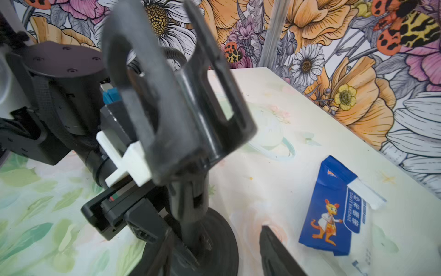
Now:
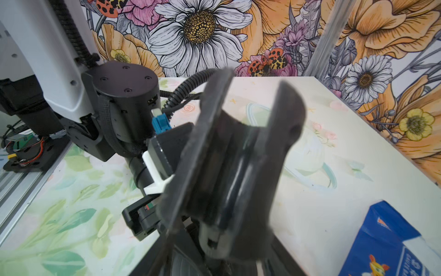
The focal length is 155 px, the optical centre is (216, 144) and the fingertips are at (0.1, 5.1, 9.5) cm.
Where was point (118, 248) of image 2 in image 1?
[88, 255]
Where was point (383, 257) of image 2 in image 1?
[334, 199]
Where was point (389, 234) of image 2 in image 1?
[336, 180]
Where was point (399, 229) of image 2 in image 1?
[343, 176]
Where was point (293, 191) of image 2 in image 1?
[261, 165]
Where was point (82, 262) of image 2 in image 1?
out of view
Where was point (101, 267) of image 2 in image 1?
out of view
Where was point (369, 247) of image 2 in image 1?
[324, 194]
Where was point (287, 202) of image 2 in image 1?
[258, 175]
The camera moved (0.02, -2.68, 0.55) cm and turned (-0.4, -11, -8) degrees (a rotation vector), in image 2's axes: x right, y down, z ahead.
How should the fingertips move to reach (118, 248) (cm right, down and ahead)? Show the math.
Same point in image 1: (88, 255)
Lens distortion: small
Without the rotation = (88, 255) rotated by (0.4, 11, 8) degrees = (120, 225)
Disparity in y = 225 - 248 = -23 px
Pixels from centre = 225 - 144 = 81 px
Depth = (focal length * move down - pixels from centre * move ahead) / disparity = (155 * (-2.68) - 81 * 0.55) / (-23) = (-415.4 - 44.55) / (-23) = -459.95 / (-23) = 20.0 cm
Right of the camera ≈ -12.7 cm
Down from the camera ≈ 12.5 cm
Offset = (right, down, depth) - fingertips = (-12.7, 12.5, 20.0) - (0.1, 5.1, 9.5) = (-12.8, 7.4, 10.5) cm
If I closed now, would that point be between the fingertips? no
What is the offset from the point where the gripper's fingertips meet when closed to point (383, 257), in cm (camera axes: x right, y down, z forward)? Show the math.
Same point in image 1: (334, 199)
Lens distortion: small, but non-square pixels can throw off triangulation
Depth by eye ≈ 18.1 cm
Right of the camera ≈ 19.7 cm
Down from the camera ≈ 12.4 cm
Offset = (right, down, depth) - fingertips = (19.7, 12.4, 18.1) - (0.1, 5.1, 9.5) = (19.6, 7.3, 8.6) cm
If I closed now, would that point be between the fingertips? no
